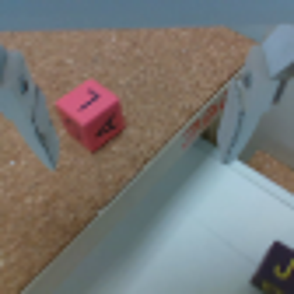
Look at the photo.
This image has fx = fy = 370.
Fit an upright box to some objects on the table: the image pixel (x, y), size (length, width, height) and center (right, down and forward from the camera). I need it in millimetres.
- pink letter cube: [89, 113]; [38, 36, 37]; [-43, -23, 287] mm

